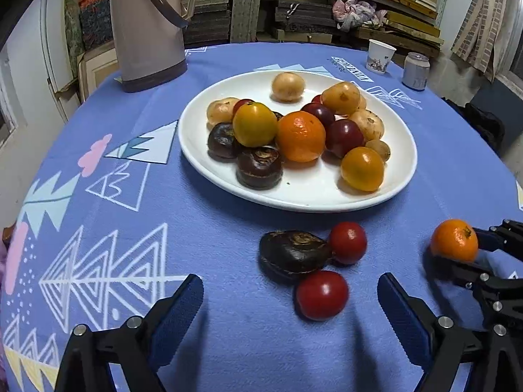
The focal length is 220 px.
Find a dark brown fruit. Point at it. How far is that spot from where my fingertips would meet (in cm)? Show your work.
Where the fingertips would meet: pixel (290, 271), depth ≈ 13.1 cm
Dark brown fruit: pixel (258, 165), depth ≈ 17.2 cm
Ahead = object depth − fingertip depth = 17.2 − 13.1 = 4.1 cm
Right of the fingertips ≈ -2.5 cm
Down from the fingertips ≈ -7.3 cm
Straight-line distance = √(ahead² + right² + down²) = √(4.1² + (-2.5)² + (-7.3)²) = 8.7 cm
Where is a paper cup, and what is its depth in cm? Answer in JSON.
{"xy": [381, 52], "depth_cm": 40.8}
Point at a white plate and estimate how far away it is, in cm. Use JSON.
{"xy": [307, 188], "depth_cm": 19.2}
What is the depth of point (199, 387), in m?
0.099
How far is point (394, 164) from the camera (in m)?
0.211
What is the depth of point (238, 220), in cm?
17.5
